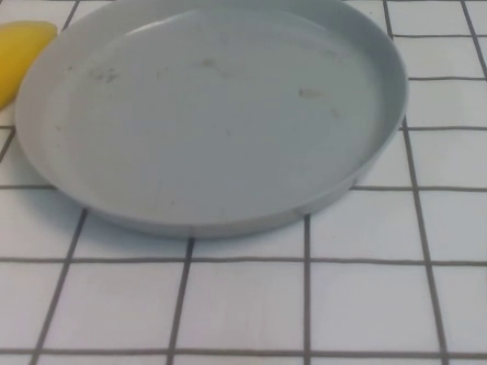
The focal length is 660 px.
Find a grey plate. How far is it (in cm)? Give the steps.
Pixel: (212, 107)
Edges: (15, 107), (404, 107)
Apparent size = 404 - 15 = 389 px
Real size ≈ 19.2 cm
Depth = focal length × real size / apparent size = 660 × 19.2 / 389 = 32.6 cm
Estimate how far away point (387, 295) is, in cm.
27.1
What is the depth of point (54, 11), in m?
0.436
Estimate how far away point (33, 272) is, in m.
0.279
